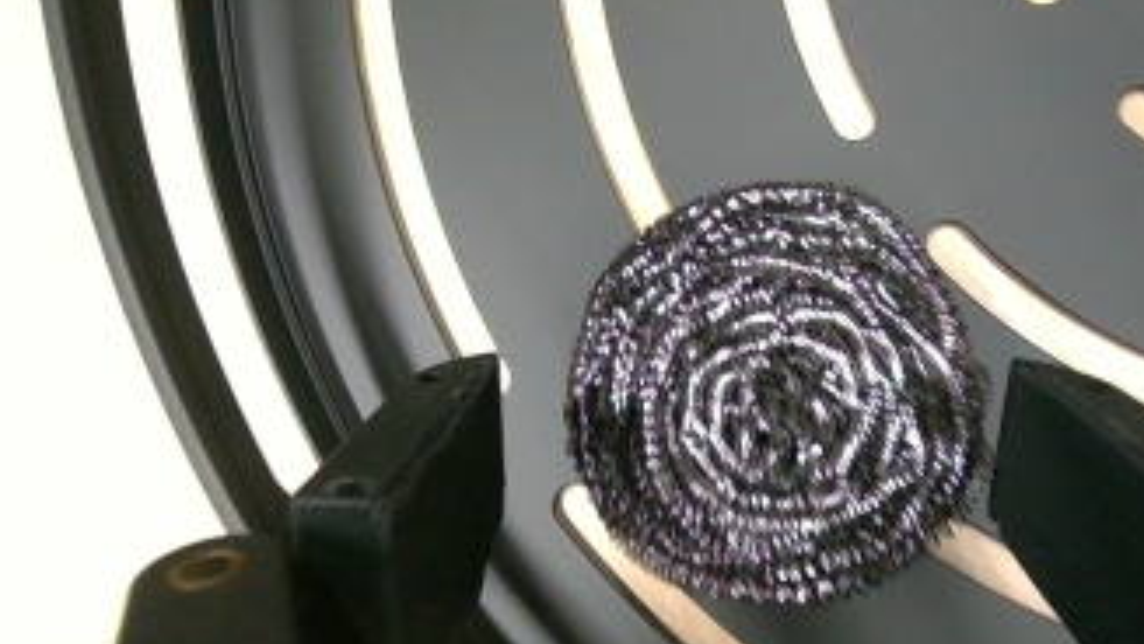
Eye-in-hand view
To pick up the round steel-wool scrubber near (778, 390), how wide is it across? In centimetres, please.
~5.4 centimetres
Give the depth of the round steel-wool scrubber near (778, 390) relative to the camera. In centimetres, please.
~9.6 centimetres
